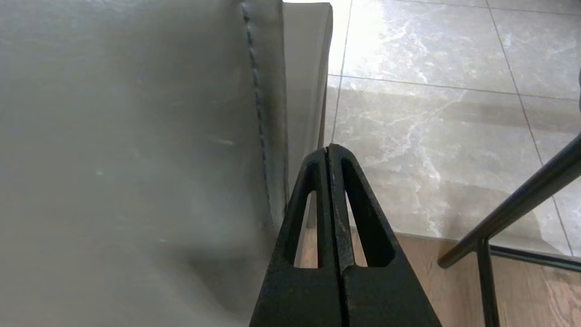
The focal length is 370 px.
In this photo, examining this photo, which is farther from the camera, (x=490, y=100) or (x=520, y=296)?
(x=490, y=100)

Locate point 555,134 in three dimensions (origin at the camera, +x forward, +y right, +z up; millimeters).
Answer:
(1129, 833, 91)

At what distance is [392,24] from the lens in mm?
1570

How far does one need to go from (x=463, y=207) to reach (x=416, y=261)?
217 mm

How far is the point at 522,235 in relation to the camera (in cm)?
90.2

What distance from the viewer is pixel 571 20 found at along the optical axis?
1569 millimetres

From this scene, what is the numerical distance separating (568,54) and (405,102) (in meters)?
0.753

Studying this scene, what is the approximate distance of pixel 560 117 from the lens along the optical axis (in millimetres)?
1179

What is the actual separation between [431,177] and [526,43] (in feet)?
2.893

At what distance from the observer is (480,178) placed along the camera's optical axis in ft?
3.339

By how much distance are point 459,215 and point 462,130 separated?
13.09 inches

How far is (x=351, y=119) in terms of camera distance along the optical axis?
1.186 metres

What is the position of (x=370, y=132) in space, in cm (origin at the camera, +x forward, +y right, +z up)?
(114.5, 25.1, 9.7)

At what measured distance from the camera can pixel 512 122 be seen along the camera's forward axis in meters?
1.166

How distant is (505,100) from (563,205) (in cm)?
42.9

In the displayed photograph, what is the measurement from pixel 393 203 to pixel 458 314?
0.992ft

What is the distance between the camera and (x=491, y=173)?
1030 mm

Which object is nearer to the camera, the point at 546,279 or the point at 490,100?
the point at 546,279

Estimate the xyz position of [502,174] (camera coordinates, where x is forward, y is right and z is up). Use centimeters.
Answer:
(102.6, 60.3, -3.2)

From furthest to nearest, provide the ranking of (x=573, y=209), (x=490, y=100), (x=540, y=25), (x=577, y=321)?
(x=540, y=25)
(x=490, y=100)
(x=573, y=209)
(x=577, y=321)

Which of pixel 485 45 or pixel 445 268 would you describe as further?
pixel 485 45

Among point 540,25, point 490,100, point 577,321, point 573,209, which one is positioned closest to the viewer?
point 577,321

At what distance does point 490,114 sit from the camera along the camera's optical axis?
119.2 centimetres
